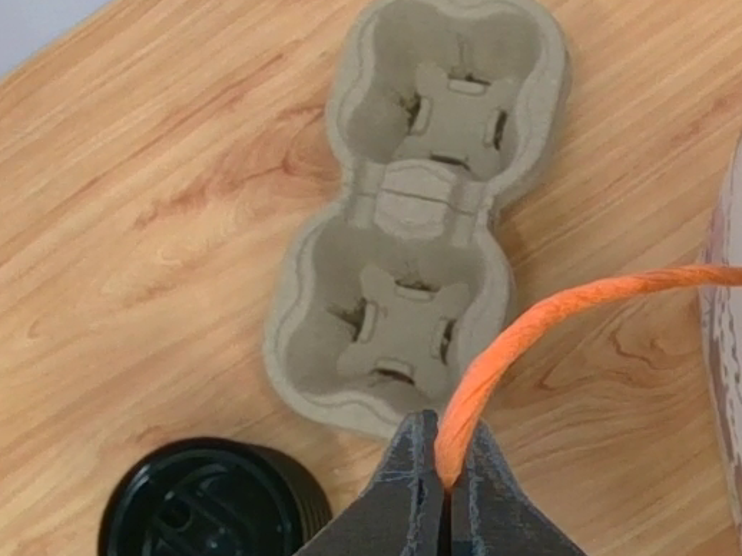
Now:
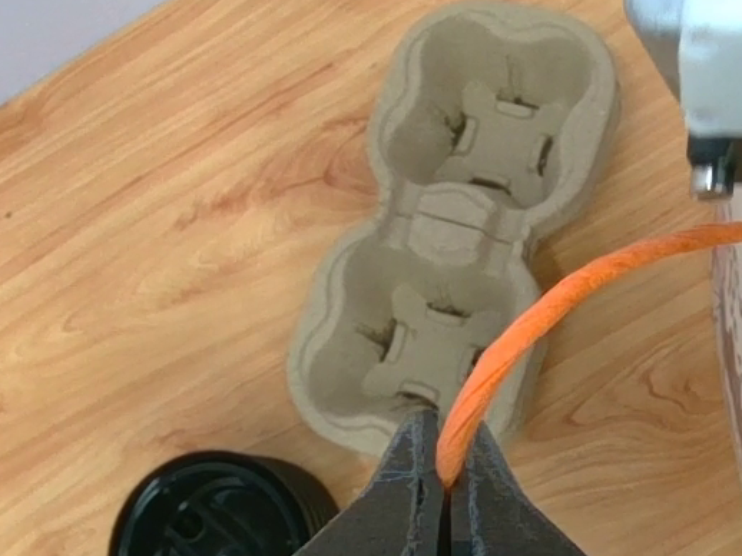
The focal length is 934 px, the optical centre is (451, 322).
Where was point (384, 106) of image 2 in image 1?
[341, 89]
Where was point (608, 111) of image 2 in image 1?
[559, 80]
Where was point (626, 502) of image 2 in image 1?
[603, 459]
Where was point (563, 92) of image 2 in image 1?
[514, 67]
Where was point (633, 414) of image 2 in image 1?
[603, 374]
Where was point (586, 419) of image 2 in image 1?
[558, 382]
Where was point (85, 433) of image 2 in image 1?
[58, 437]
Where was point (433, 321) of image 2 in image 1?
[402, 298]
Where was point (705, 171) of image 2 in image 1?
moved
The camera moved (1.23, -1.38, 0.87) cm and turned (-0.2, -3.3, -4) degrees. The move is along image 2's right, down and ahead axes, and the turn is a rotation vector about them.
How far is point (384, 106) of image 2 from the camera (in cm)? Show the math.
Same point in image 1: (341, 89)
Lens distortion: small
With the camera's turn undone = (341, 89) rotated by (0.2, 3.3, 4) degrees = (412, 81)
Shift in x = 412 - 384 = 28 px
Pixels from centre = 412 - 451 = -39 px
Depth = (focal length × move right - pixels from centre × move ahead) / shift = (934 × 1.23 - (-39) × 0.87) / 28 = (1148.82 - (-33.93)) / 28 = 1182.75 / 28 = 42.2 cm
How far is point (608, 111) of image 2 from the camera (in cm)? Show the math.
Same point in image 1: (559, 80)
Lens distortion: small
With the camera's turn undone = (559, 80) rotated by (0.2, 3.3, 4) degrees = (631, 84)
Shift in y = 84 - 111 = -27 px
Pixels from centre = 84 - 322 = -238 px
Depth = (focal length × move down - pixels from centre × move ahead) / shift = (934 × (-1.38) - (-238) × 0.87) / (-27) = (-1288.92 - (-207.06)) / (-27) = -1081.86 / (-27) = 40.1 cm
